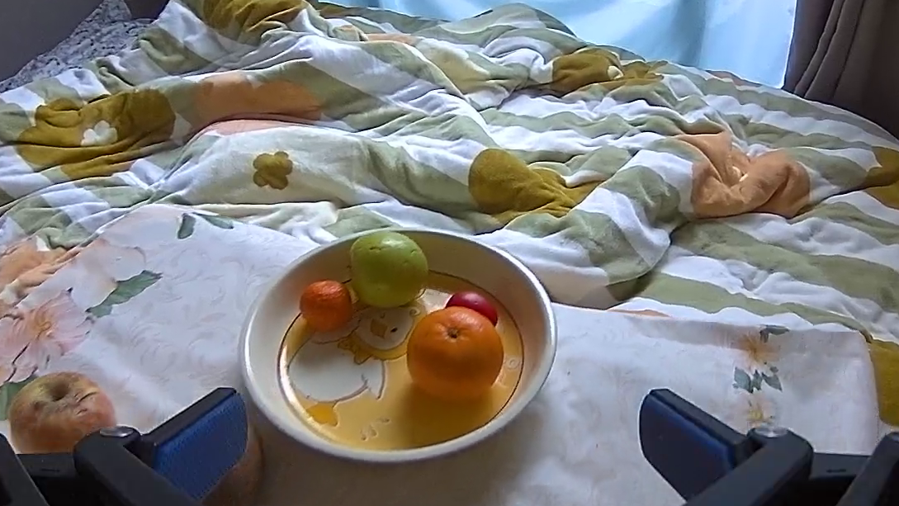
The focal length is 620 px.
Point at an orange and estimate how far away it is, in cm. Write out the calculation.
Position in the image: (456, 352)
Edges: (446, 403), (464, 304)
Apparent size = √((464 - 446)² + (403 - 304)²) = 101 px
Real size ≈ 5.9 cm
Distance from the camera = focal length · real size / apparent size = 620 · 5.9 / 101 = 36.2 cm
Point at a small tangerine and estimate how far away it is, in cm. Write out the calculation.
Position in the image: (325, 305)
Edges: (300, 311), (353, 301)
Apparent size = √((353 - 300)² + (311 - 301)²) = 54 px
Real size ≈ 3.6 cm
Distance from the camera = focal length · real size / apparent size = 620 · 3.6 / 54 = 41.3 cm
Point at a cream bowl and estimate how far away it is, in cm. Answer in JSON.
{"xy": [534, 344], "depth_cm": 38.1}
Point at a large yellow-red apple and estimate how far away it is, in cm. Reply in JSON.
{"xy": [61, 408], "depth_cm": 29.9}
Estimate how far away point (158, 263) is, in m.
0.49
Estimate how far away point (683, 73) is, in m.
1.15
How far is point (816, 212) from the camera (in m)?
0.79
